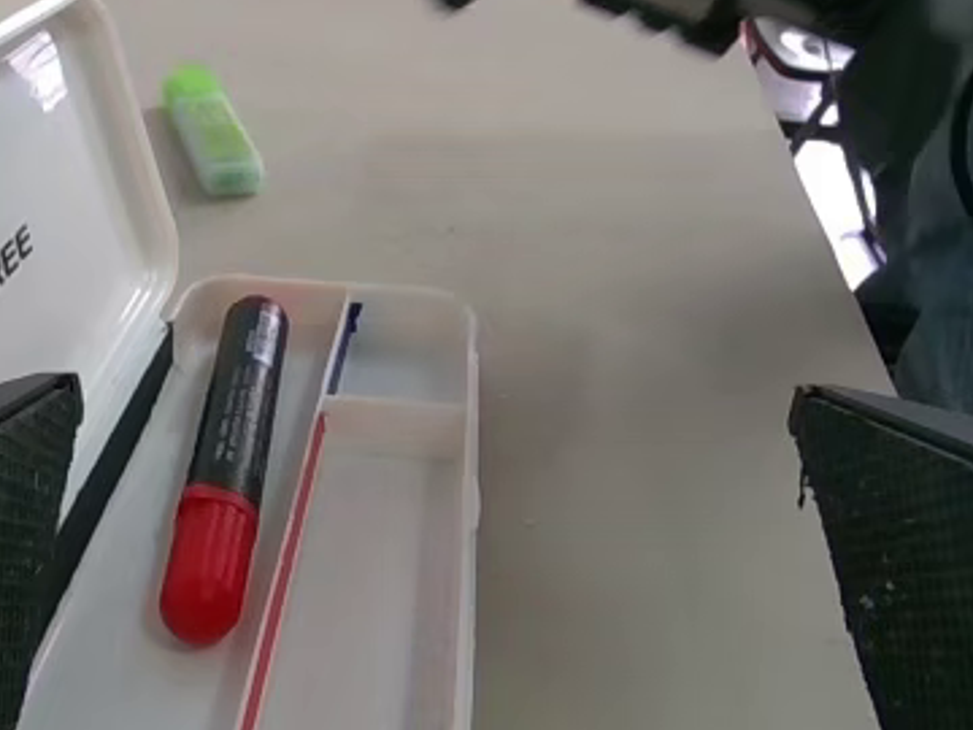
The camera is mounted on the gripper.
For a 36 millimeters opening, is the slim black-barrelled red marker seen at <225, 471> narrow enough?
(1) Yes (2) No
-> (1)
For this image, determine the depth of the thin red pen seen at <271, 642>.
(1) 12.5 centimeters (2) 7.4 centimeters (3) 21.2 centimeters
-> (3)
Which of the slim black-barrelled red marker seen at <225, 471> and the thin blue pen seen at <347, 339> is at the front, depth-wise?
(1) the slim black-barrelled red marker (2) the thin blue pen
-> (1)
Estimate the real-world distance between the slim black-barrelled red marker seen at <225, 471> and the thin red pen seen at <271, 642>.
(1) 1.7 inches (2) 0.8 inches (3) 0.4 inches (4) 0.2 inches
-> (1)
